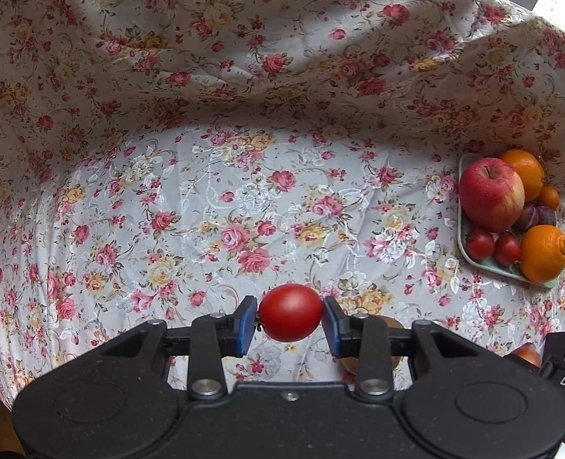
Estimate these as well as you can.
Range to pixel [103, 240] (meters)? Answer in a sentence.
From where the picture was taken, pixel [103, 240] is about 0.28 m away.
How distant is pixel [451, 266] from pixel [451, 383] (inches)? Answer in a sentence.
As the crow flies, pixel [451, 383] to pixel [451, 266] is 10 in.
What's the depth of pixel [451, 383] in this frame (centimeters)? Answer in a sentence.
Relative to the camera, pixel [451, 383] sits at a depth of 5 cm.
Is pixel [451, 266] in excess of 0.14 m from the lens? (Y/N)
Y
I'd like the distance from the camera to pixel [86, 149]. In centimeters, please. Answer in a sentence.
Pixel [86, 149] lies at roughly 33 cm from the camera.
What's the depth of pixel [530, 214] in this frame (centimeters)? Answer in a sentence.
From where the picture was taken, pixel [530, 214] is about 25 cm away.
